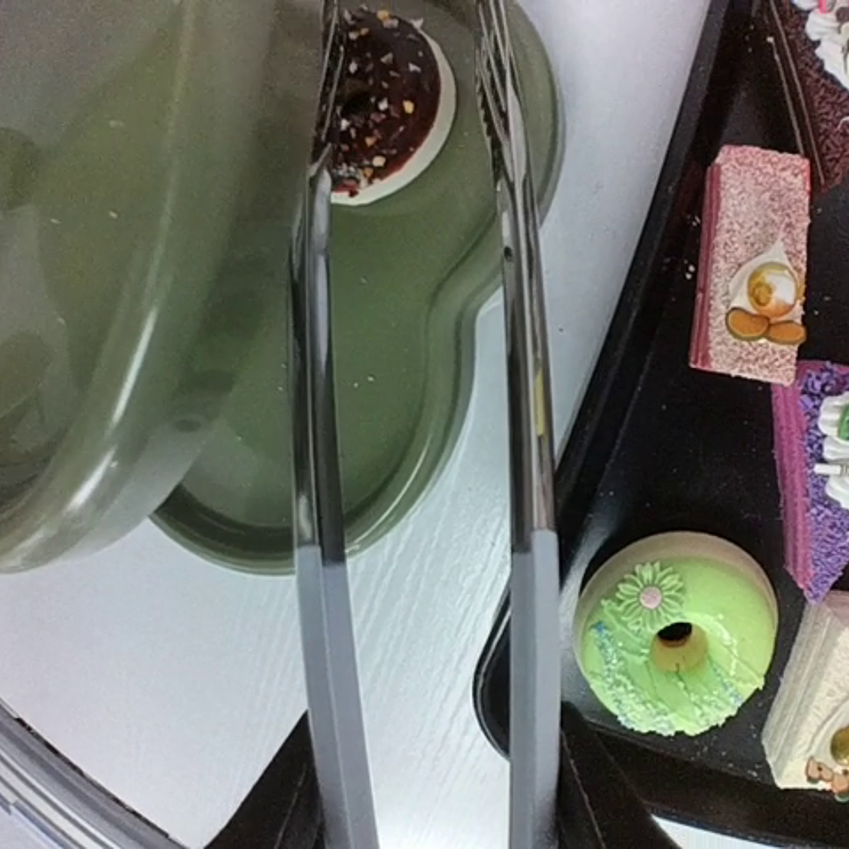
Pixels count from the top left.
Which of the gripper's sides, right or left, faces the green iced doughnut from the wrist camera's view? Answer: Right
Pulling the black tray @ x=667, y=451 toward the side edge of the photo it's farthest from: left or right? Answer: Left
